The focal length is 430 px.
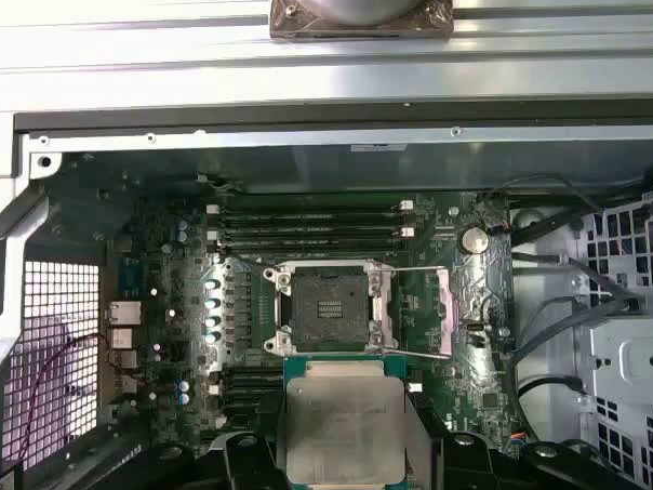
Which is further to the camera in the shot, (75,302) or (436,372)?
(436,372)

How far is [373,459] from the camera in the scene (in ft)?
0.510

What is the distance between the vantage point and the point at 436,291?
33.5cm

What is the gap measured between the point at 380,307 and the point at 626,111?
0.196 metres

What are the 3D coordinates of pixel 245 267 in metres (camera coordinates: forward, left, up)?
(0.336, 0.063, -0.018)

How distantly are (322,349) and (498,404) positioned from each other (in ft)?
0.462

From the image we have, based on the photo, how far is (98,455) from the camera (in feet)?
0.887

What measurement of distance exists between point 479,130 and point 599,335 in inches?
5.92

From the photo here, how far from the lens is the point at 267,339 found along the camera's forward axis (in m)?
0.332

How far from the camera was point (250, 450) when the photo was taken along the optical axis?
104 mm

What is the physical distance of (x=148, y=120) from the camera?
0.193 m

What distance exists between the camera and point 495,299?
1.096 feet

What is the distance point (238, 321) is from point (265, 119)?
0.602 feet

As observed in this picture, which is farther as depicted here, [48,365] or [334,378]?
[48,365]

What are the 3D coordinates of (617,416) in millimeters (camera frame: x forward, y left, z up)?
(309, -210, -124)

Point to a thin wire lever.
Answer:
(421,268)

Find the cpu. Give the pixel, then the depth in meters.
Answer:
[345,436], 0.156 meters

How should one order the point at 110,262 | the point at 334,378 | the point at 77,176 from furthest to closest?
the point at 110,262 → the point at 77,176 → the point at 334,378

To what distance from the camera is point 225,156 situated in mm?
252
